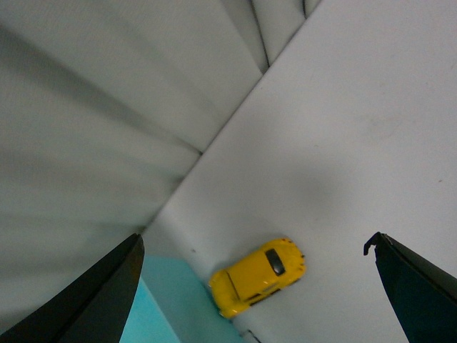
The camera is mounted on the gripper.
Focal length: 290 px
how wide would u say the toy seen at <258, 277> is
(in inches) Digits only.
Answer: 1.8
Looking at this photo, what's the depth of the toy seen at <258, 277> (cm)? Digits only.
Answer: 26.8
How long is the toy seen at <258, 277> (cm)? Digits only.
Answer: 10.2
